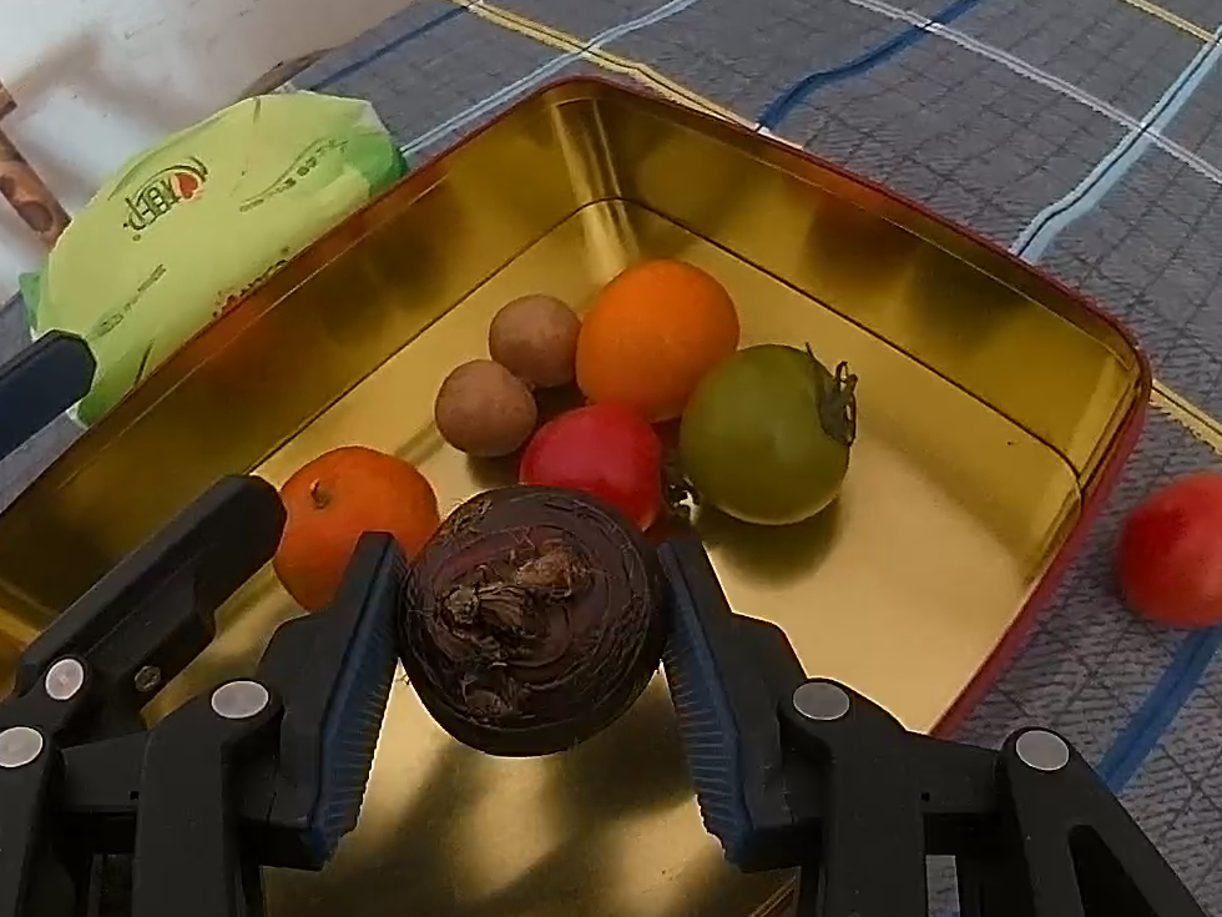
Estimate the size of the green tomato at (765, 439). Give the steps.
Physical size ≈ 3.8 cm
Opposite edges: (747, 523), (787, 344)
Size in pixels = √((787 − 747)² + (523 − 344)²) = 183 px
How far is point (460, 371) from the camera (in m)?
0.190
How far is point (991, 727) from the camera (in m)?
0.119
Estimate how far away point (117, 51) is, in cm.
76.0
